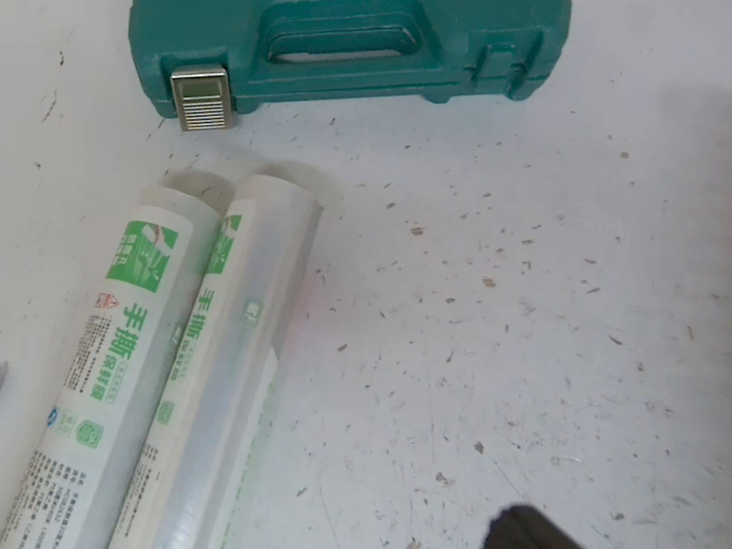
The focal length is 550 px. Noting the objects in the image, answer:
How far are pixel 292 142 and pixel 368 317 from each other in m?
0.110

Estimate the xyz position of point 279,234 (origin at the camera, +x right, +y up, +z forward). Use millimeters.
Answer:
(-43, 18, 267)

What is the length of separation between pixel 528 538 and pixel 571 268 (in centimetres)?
25.8

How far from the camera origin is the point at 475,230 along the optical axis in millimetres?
336

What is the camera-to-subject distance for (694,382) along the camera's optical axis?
330mm

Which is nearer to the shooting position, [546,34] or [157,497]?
[157,497]

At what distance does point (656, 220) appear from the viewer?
1.163 ft

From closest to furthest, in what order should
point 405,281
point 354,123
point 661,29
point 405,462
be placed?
1. point 405,462
2. point 405,281
3. point 354,123
4. point 661,29

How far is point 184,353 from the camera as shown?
0.815 feet

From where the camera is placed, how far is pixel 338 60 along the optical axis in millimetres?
312

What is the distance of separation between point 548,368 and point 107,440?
222mm

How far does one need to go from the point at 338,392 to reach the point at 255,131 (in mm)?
154

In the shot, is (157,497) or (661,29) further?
(661,29)

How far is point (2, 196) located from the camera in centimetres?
29.5

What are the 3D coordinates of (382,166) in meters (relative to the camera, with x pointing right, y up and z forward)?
(0.008, 0.061, 0.340)

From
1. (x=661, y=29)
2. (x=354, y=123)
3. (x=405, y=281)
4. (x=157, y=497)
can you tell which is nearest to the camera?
(x=157, y=497)

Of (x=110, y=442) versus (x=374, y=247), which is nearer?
(x=110, y=442)

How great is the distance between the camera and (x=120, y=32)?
34.0 cm

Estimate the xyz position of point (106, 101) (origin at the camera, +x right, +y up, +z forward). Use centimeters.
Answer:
(-16.7, 10.5, 32.4)

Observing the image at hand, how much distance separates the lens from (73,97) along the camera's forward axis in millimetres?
321

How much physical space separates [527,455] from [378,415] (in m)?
0.071

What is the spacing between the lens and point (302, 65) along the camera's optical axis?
308 mm

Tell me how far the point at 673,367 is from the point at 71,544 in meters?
0.299
